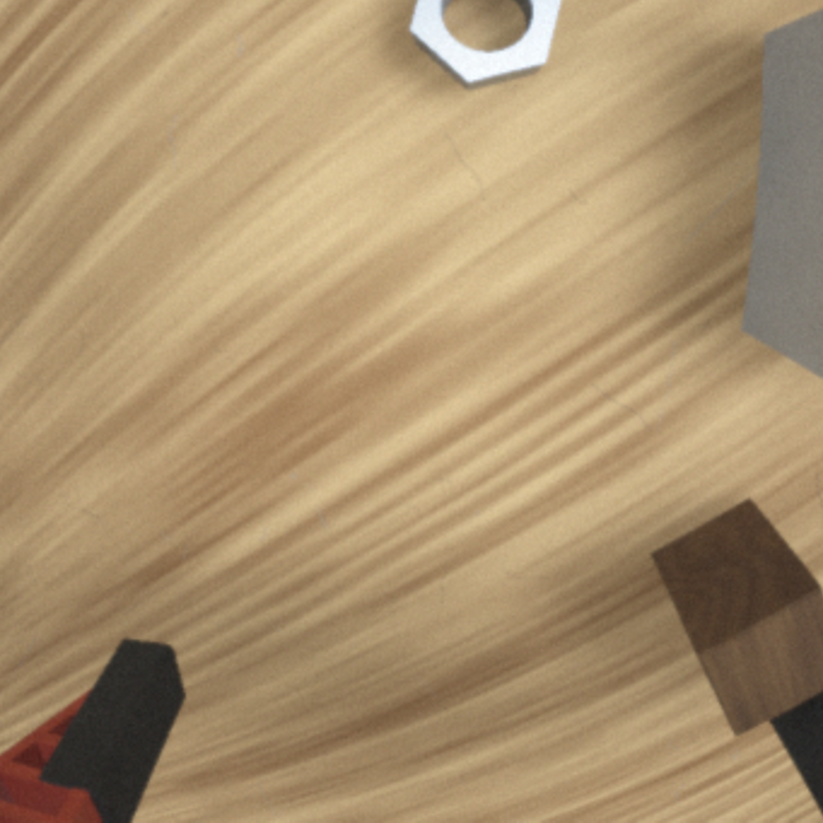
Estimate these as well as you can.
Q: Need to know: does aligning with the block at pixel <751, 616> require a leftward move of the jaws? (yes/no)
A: no
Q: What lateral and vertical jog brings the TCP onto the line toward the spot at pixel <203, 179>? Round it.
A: Aligning the claw with the spot at pixel <203, 179> in the tool frame takes 2 in left and 3 in up.
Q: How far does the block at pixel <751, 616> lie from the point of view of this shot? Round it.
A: The block at pixel <751, 616> is at a depth of 3 in.
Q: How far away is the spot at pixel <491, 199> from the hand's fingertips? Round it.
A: The Euclidean distance from the gripper fingertips to the spot at pixel <491, 199> is 3 in.
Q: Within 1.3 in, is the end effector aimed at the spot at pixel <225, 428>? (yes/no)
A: no
